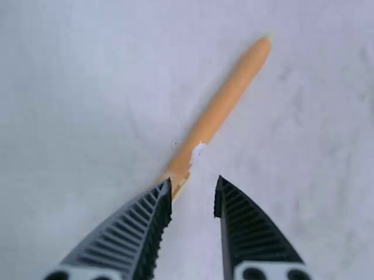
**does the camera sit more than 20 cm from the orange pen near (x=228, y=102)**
No.

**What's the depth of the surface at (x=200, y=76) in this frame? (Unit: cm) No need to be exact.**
Around 15 cm.

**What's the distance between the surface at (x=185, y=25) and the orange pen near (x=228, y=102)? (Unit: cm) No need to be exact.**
Around 5 cm.

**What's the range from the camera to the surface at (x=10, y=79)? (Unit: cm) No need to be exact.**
Around 15 cm.

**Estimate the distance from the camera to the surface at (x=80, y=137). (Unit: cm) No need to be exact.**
Around 15 cm.

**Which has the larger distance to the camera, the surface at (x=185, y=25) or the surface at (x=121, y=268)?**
The surface at (x=185, y=25).

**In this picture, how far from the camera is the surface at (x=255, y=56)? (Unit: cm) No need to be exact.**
Around 14 cm.

